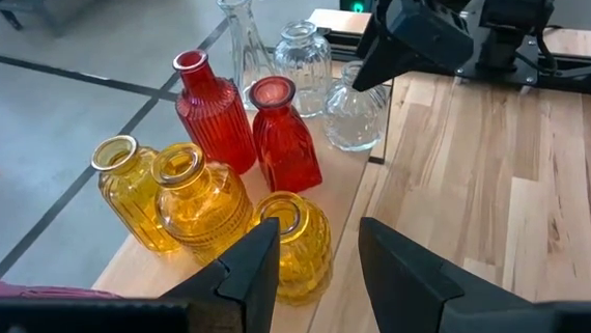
Let me check the distance from the spot at pixel (105, 259) to the spot at pixel (368, 309). I need it in cm. No need to be exact.

~147 cm

Let me check the distance from the spot at pixel (261, 251) to the spot at pixel (357, 315). I need it in cm. No need to be exact.

~36 cm

Let me check the distance from the spot at pixel (174, 53) to the spot at pixel (499, 141). I need it in cm. No need to be exact.

~252 cm

Depth-wise, the spot at pixel (384, 211) or the spot at pixel (261, 251): which comes first?

The nearer one is the spot at pixel (261, 251).

distance camera the spot at pixel (174, 53)
I need it in cm. No need to be exact.

The spot at pixel (174, 53) sits about 255 cm away.

